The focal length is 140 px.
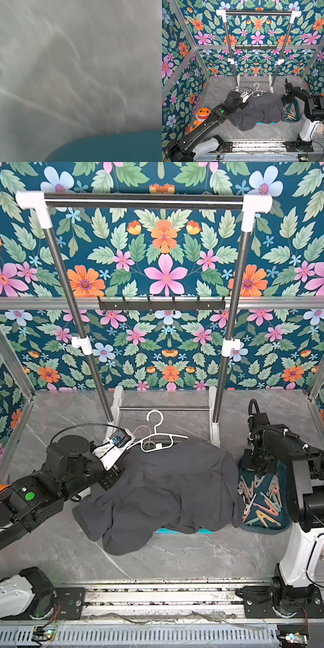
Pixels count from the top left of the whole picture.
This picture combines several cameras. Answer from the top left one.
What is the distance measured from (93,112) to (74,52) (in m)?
0.036

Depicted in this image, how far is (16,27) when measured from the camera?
9.0 cm

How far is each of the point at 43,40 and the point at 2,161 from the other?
0.087 meters

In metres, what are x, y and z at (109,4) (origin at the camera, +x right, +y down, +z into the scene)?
(0.015, -0.037, 0.075)

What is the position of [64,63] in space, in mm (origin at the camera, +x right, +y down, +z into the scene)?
(-8, -9, 88)

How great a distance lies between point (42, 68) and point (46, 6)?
0.031 metres

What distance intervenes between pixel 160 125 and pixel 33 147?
87 millimetres

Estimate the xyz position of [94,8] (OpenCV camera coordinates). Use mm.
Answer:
(8, -35, 78)

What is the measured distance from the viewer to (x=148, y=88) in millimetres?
79

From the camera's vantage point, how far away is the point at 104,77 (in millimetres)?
84

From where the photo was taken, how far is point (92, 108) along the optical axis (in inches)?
3.56

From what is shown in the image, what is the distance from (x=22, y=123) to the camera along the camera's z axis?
0.342 feet

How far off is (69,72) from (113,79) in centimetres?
2.6

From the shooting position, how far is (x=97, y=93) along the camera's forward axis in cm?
8.7

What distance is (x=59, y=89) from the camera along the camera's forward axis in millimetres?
93

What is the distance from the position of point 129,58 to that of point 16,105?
75 mm

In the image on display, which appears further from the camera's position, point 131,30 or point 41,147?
point 41,147

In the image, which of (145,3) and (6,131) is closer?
(145,3)

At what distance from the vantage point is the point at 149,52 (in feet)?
0.244

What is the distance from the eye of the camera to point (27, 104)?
0.328ft
